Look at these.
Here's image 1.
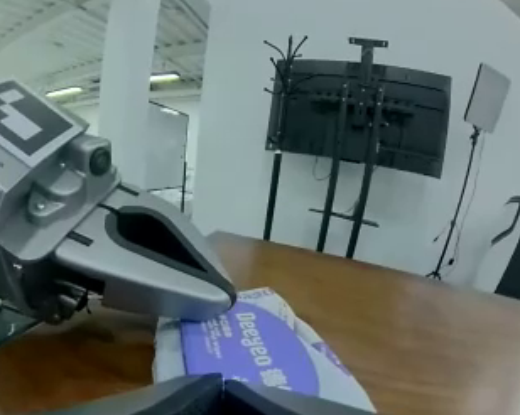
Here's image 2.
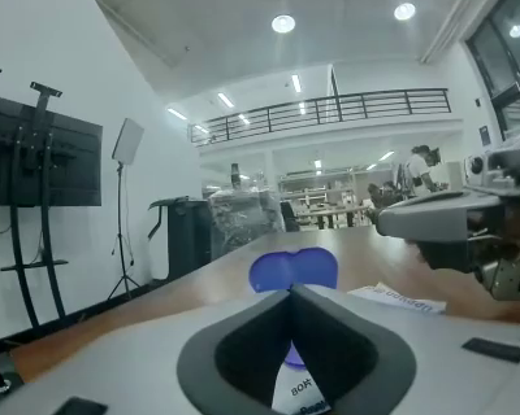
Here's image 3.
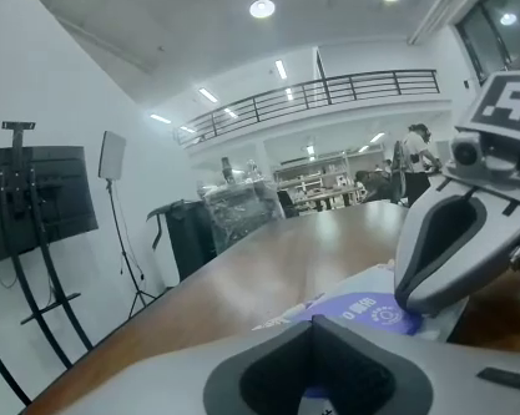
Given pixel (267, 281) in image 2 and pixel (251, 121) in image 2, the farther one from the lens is pixel (251, 121) in image 2.
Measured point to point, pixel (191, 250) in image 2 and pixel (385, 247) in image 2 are 1.78 m apart.
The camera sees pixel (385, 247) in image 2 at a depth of 0.49 m.
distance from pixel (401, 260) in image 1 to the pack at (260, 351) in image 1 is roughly 2.23 m
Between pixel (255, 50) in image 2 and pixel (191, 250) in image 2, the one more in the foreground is pixel (191, 250) in image 2.
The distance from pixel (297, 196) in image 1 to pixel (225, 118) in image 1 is 0.90 m.
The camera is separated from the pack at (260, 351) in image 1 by 0.13 m.
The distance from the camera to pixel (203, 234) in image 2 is 2.09 m.
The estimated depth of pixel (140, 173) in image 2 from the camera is 2.23 m.
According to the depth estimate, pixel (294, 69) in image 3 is 5.43 m from the camera.
